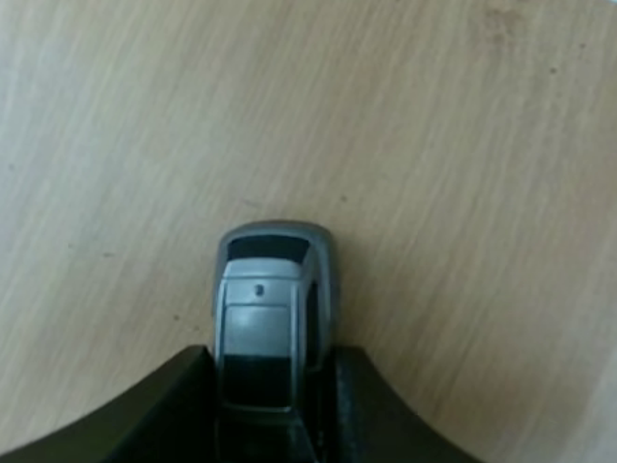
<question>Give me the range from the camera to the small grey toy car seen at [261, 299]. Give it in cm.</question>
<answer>10.2</answer>
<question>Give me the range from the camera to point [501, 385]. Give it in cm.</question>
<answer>10.9</answer>
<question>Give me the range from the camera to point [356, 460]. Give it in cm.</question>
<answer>6.9</answer>
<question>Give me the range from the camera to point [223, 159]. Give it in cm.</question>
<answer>12.2</answer>
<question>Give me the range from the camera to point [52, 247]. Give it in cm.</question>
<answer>13.1</answer>
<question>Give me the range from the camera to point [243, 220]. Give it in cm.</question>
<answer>12.1</answer>
